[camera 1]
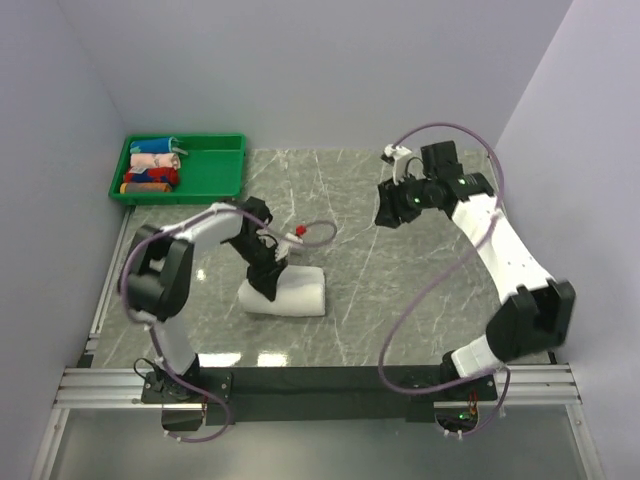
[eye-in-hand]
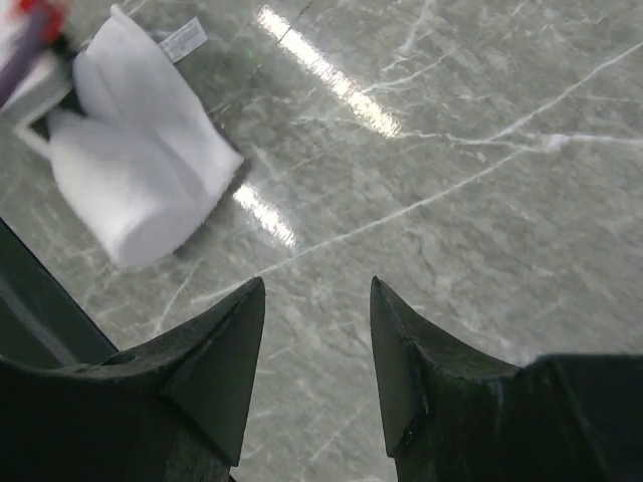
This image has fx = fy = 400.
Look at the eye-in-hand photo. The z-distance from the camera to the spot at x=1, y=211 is 43.9 cm.
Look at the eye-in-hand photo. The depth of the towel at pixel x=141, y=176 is 32.9 cm.
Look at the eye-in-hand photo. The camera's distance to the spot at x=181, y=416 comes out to 7.0 cm.
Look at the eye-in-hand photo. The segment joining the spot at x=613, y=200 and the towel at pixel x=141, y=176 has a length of 37.9 cm.
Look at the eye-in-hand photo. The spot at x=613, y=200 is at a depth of 30.2 cm.
